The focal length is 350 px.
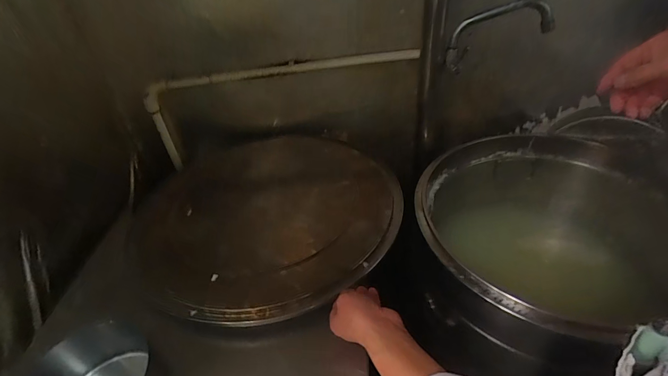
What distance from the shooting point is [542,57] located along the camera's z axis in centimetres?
84.1

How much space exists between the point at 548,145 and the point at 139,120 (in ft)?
3.398

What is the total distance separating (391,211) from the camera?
636mm

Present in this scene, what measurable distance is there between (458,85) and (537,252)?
17.80 inches

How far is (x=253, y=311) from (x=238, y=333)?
51 mm

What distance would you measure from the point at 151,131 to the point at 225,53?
29.2cm

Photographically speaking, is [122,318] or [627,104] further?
[122,318]

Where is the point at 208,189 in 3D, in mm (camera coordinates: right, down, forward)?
(-255, 4, 717)

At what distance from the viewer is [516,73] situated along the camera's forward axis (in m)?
0.873

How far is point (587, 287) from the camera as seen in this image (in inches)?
32.01

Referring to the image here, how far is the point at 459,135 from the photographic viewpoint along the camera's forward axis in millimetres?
1002

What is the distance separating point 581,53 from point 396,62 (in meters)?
0.440

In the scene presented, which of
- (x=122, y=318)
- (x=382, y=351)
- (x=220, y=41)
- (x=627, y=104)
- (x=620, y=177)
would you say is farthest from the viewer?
(x=220, y=41)

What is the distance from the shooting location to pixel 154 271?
0.597 metres

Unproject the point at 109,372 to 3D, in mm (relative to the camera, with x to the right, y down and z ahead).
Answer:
(-303, 249, 474)

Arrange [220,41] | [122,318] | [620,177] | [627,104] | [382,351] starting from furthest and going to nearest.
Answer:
1. [220,41]
2. [620,177]
3. [122,318]
4. [627,104]
5. [382,351]

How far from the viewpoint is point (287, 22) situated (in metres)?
0.821

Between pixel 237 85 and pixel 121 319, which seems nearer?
pixel 121 319

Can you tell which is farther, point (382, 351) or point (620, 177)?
point (620, 177)

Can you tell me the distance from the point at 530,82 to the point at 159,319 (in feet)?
3.166

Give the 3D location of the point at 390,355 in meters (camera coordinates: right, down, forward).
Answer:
(0.058, 0.172, 0.363)

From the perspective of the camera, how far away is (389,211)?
63.6cm

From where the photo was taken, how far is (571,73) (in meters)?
0.875
